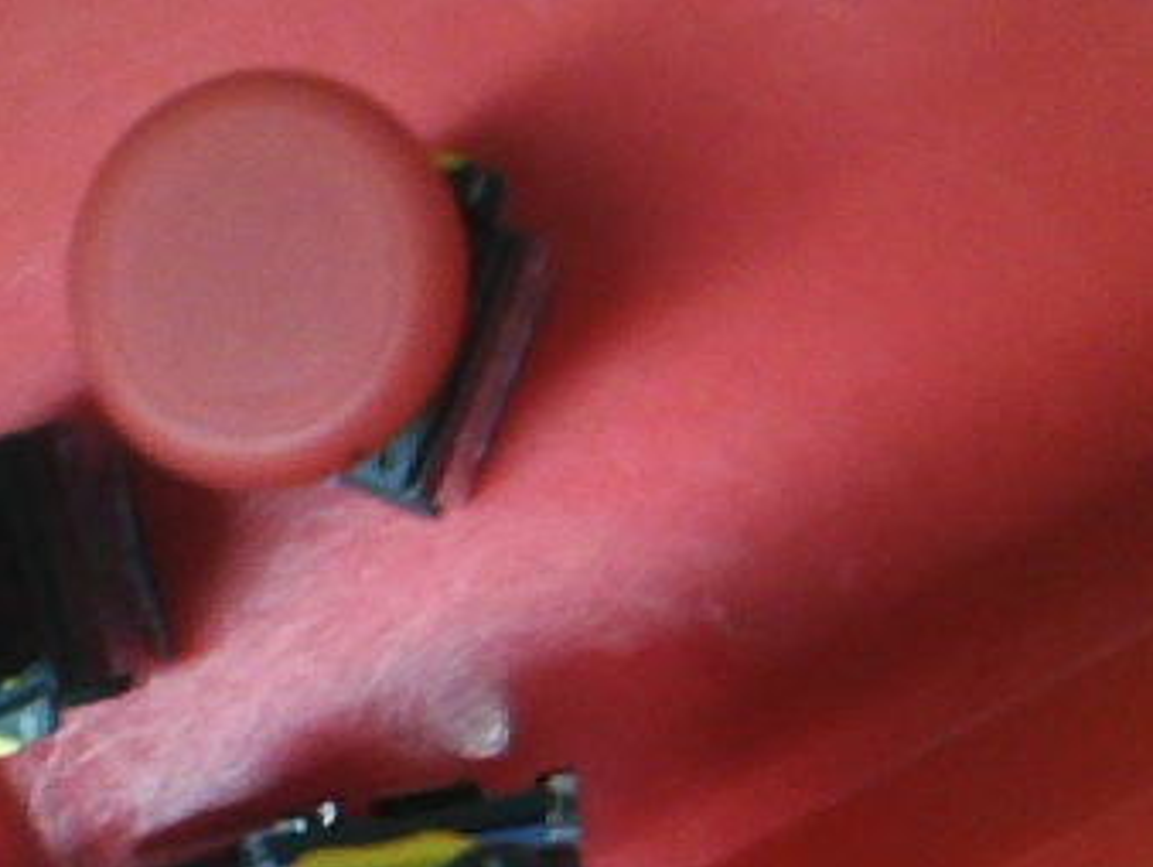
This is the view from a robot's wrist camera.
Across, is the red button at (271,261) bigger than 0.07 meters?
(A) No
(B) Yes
A
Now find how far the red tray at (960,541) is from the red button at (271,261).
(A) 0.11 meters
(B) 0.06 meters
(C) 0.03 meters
A
